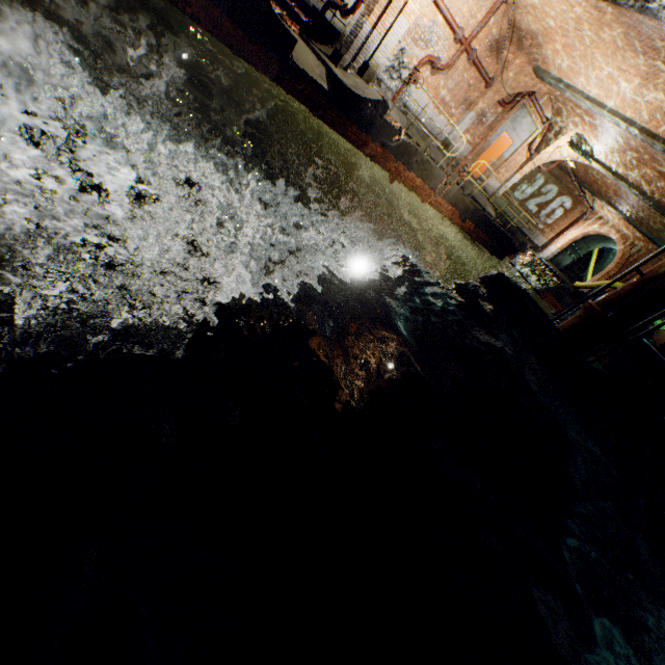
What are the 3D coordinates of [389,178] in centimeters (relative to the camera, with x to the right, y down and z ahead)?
(215, -586, 1262)

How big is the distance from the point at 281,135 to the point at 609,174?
45.7ft

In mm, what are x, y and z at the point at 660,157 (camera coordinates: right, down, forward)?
(10745, -5739, 10898)

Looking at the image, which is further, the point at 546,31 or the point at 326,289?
the point at 546,31

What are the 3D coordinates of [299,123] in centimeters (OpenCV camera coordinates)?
(-101, -643, 1022)

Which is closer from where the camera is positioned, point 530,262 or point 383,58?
point 383,58

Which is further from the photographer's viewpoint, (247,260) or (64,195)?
(64,195)

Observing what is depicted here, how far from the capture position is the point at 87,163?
26.3 ft

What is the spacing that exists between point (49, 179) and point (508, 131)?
18.3m

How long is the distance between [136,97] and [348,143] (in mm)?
6090

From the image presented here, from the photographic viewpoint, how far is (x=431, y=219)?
15125 millimetres

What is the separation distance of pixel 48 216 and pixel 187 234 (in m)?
2.96

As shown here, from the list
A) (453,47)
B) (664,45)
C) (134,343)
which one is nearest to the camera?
(134,343)

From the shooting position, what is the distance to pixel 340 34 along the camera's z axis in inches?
499

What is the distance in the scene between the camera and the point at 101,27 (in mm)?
7199

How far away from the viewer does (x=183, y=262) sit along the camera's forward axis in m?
8.44

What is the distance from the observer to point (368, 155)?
1159cm

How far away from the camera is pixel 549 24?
33.1 feet

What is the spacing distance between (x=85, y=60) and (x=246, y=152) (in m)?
4.12

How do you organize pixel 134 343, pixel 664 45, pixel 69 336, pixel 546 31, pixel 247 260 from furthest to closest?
pixel 546 31 → pixel 664 45 → pixel 134 343 → pixel 69 336 → pixel 247 260

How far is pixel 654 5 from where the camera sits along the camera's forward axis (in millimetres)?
5855

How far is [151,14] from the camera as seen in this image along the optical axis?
728 centimetres

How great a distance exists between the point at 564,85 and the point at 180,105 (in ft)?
40.5
